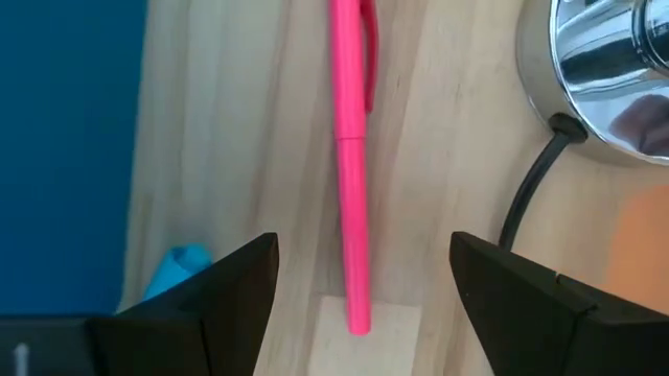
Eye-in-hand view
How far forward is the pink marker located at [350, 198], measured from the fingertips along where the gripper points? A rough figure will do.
2 centimetres.
